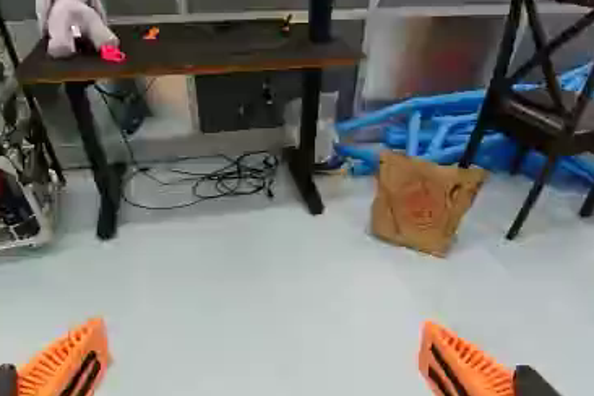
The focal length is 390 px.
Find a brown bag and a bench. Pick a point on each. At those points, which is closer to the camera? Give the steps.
Brown bag: at (424, 203), depth ≈ 144.3 cm
Bench: at (202, 54), depth ≈ 125.9 cm
Compare the depths: 125.9 < 144.3
Answer: bench
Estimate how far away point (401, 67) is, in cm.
195.3
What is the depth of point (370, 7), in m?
1.730
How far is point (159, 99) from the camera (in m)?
1.809
